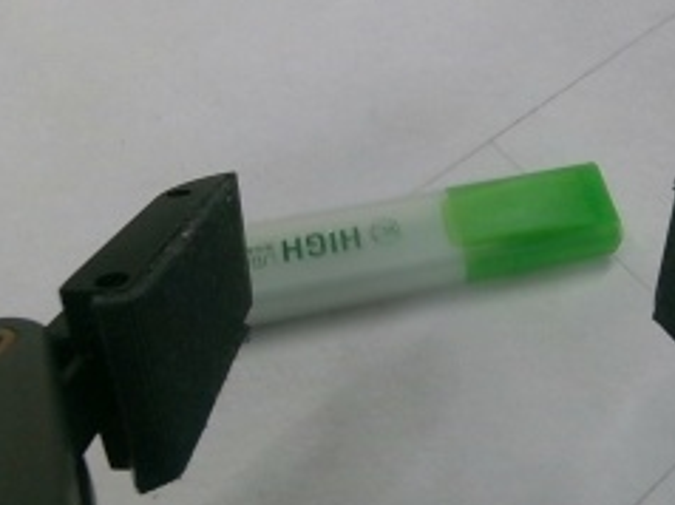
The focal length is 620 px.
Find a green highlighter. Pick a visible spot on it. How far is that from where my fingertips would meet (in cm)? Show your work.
Where the fingertips would meet: at (441, 248), depth ≈ 10.8 cm
Green highlighter: at (520, 225), depth ≈ 15.0 cm
Ahead = object depth − fingertip depth = 15.0 − 10.8 = 4.2 cm
Right of the fingertips ≈ 2.1 cm
Down from the fingertips ≈ -0.8 cm
Straight-line distance = √(ahead² + right² + down²) = √(4.2² + 2.1² + (-0.8)²) = 4.8 cm
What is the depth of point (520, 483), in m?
0.135
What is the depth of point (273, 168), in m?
0.175
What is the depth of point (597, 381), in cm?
14.5
